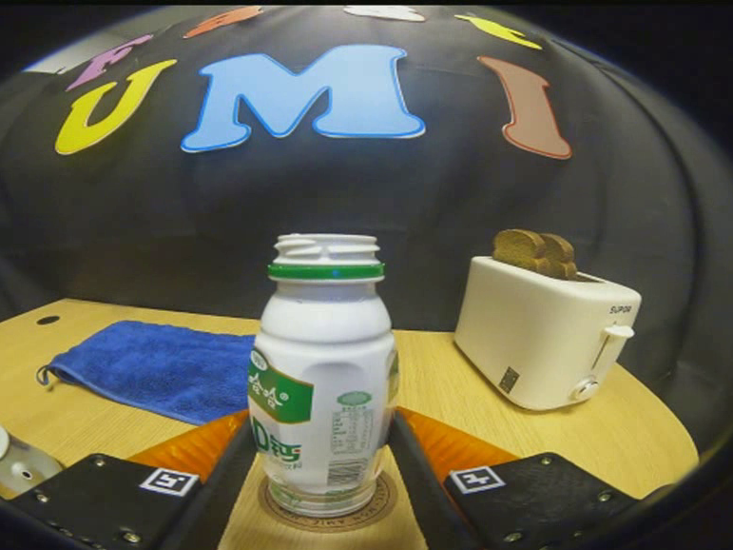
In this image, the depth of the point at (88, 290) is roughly 48.8 centimetres.
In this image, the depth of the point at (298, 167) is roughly 42.0 centimetres.
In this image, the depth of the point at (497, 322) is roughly 29.2 centimetres.
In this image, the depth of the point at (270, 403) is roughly 9.7 centimetres.
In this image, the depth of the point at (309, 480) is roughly 10.1 centimetres.
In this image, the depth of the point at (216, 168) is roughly 41.9 centimetres.
